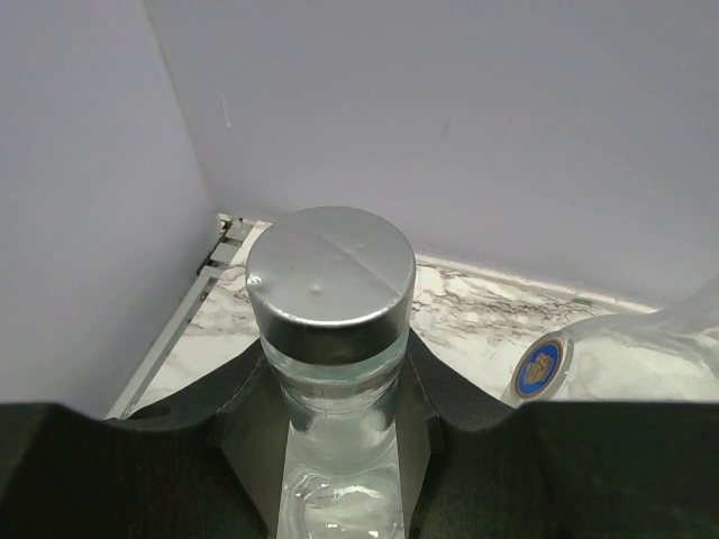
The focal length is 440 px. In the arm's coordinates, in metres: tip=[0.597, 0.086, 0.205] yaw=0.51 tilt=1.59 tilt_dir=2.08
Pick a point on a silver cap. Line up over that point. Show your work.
Silver cap: at (330, 270)
Where the gripper would land: (343, 330)
Gap right in the picture ≈ -0.001 m
Gap up in the picture ≈ -0.022 m, after correcting for the viewing angle (in raw pixels, the point is above the landing spot)
Picture right, in the arm's axes = (cos(yaw), sin(yaw)) = (cos(0.51), sin(0.51)) = (0.873, 0.488)
Picture up, in the arm's axes = (-sin(yaw), cos(yaw)) = (-0.488, 0.873)
Move = gap right × picture right + gap up × picture up = -0.001 × (0.873, 0.488) + (-0.022) × (-0.488, 0.873) = (0.010, -0.020) m
New position = tip + move = (0.597, 0.086) + (0.010, -0.020) = (0.607, 0.066) m
Distance to move = √(0.010² + (-0.020)²) = 0.022 m
Lined up already (within 0.02 m)? 0.022 ≥ 0.02, so no
